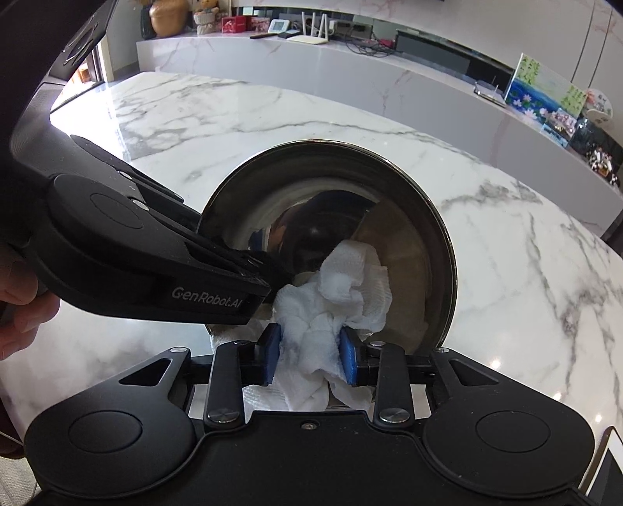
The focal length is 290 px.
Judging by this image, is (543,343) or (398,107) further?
(398,107)

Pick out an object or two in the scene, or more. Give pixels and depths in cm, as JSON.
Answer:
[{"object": "bowl", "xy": [409, 241], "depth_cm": 12.3}]

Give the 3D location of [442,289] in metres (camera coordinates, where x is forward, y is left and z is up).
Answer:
(0.121, -0.060, -0.012)

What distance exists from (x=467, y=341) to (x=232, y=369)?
18.9 cm

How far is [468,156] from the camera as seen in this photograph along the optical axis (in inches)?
14.56

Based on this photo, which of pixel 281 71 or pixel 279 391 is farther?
pixel 281 71

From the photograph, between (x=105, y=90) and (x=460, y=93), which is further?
(x=460, y=93)

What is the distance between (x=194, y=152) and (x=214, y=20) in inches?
76.08

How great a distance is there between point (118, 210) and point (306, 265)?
97 millimetres

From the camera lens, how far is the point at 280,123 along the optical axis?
0.366 m

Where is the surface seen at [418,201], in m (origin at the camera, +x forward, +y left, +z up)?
(0.111, -0.044, 0.024)

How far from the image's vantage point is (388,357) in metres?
0.087

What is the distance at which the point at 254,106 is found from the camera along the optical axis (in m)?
0.399

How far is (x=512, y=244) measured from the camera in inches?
10.41

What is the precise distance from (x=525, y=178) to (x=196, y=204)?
1393 millimetres

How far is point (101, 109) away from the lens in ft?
1.372

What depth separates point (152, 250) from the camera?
0.215 ft

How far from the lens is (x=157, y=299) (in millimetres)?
70
